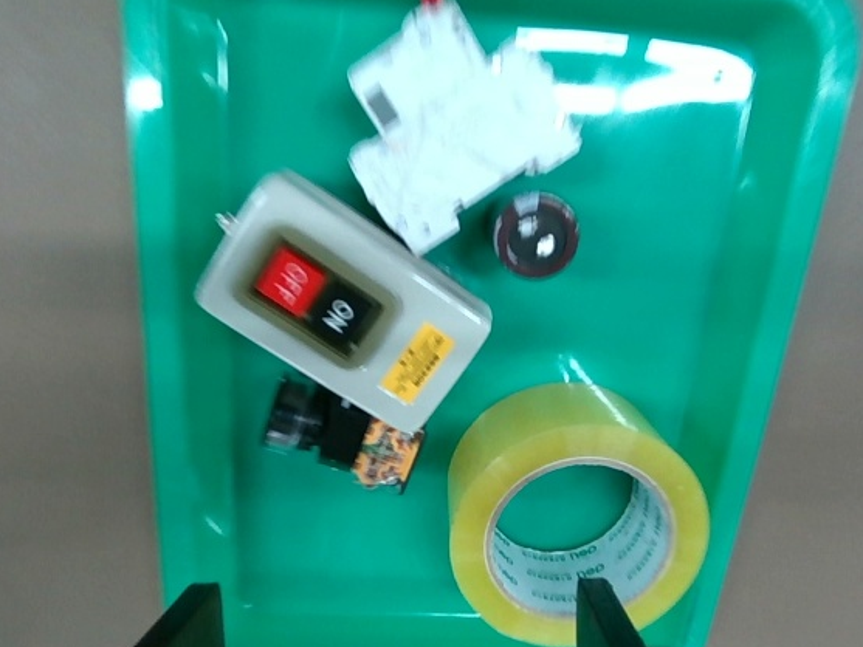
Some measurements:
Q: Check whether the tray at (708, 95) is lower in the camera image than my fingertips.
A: No.
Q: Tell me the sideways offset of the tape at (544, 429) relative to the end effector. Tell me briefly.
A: My estimate is 0.053 m to the right.
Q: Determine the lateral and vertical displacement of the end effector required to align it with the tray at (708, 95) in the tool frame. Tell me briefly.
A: You'd go 0.119 m to the right and 0.165 m up.
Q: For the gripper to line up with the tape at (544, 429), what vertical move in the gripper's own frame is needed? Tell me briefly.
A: 0.029 m up.
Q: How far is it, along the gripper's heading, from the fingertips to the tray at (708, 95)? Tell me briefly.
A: About 0.093 m.
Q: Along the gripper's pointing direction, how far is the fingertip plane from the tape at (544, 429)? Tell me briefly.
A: Roughly 0.085 m.
